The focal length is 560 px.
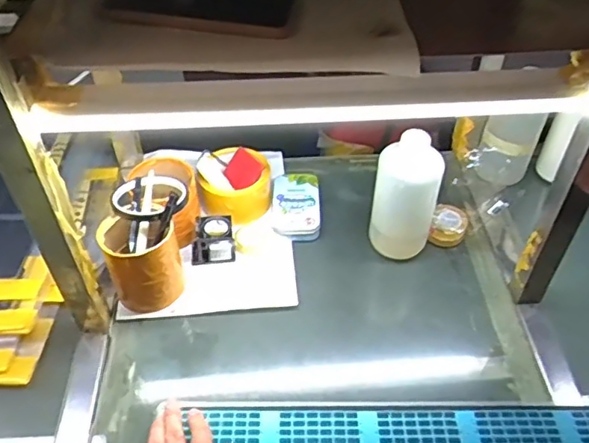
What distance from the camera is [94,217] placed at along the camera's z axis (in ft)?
2.573

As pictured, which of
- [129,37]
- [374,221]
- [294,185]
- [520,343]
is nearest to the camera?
[129,37]

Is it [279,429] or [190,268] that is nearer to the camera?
[279,429]

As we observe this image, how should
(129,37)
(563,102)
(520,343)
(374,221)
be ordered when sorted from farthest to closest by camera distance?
(374,221) → (520,343) → (563,102) → (129,37)

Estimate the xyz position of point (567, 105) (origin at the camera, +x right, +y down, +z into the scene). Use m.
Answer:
(0.251, -0.106, 0.515)

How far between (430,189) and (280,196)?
212 mm

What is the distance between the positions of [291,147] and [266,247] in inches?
8.25

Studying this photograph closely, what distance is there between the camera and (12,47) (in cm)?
48.0

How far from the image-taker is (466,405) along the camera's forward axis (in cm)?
58.2

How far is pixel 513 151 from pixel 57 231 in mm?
593

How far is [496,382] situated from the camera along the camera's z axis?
60.4cm

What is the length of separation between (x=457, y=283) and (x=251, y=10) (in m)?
0.405

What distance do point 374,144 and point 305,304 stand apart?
29.2 cm

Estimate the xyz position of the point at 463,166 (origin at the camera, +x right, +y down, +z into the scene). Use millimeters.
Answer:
(240, -78, 795)

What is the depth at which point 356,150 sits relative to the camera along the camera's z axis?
2.755ft

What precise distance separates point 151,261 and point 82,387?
153 millimetres

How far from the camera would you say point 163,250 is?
0.626m

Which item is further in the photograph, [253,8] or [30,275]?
[30,275]

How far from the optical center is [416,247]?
719mm

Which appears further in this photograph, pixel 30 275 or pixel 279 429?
pixel 30 275

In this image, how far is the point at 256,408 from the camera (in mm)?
578

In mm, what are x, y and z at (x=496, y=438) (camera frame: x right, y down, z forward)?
(201, 215, 557)

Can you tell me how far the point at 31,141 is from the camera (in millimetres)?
462
